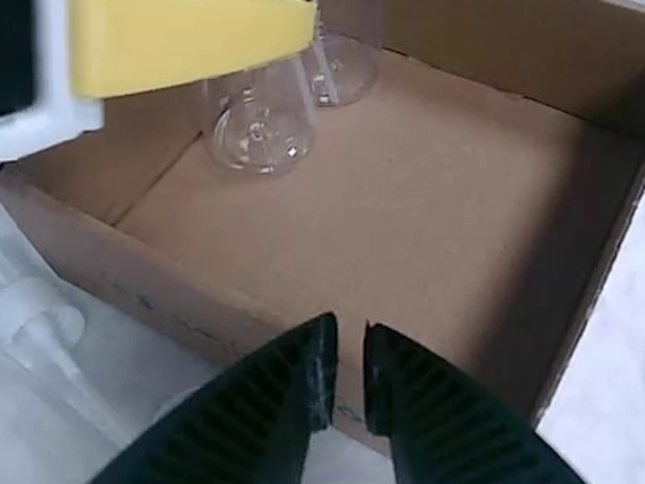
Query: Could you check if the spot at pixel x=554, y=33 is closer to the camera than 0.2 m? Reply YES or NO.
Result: NO.
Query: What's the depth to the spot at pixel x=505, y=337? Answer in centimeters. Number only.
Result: 21.6
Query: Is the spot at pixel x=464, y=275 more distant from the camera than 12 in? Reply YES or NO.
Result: NO.
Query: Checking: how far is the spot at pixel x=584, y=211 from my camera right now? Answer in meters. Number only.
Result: 0.238
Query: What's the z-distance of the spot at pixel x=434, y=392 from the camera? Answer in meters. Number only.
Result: 0.113
